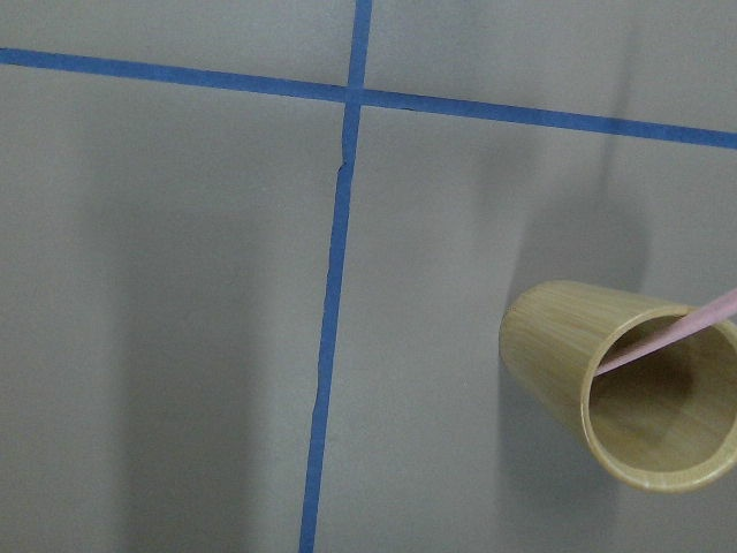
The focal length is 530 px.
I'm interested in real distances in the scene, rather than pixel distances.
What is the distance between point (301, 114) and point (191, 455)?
0.774 ft

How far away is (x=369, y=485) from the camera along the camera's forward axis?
363 millimetres

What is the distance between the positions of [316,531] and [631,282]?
0.892 ft

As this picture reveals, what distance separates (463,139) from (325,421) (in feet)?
0.677

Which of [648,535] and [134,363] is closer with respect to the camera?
[134,363]

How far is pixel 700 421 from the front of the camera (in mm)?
257

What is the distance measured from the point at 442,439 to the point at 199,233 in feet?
0.695

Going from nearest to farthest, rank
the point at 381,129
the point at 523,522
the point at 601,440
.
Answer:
the point at 601,440, the point at 381,129, the point at 523,522

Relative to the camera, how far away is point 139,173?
0.338 metres

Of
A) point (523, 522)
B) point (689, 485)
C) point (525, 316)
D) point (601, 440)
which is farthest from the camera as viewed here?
point (523, 522)

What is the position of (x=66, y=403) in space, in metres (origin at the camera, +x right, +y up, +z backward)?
(-0.200, -0.085, -0.350)

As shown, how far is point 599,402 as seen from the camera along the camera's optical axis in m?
0.321

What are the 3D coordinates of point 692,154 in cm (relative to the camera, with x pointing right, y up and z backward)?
(21.2, 7.9, -34.9)

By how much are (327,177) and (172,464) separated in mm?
217

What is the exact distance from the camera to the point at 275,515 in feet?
1.188

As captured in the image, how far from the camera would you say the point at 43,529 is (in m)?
0.357

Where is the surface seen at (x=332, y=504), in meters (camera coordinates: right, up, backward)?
(-0.026, -0.156, -0.363)

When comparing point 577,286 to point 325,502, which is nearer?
point 577,286

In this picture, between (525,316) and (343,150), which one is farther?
(343,150)

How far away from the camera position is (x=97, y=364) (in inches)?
13.72

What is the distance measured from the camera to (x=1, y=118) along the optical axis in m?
0.332

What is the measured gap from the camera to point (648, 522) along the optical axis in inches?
14.64

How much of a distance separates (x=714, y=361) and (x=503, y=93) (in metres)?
0.197
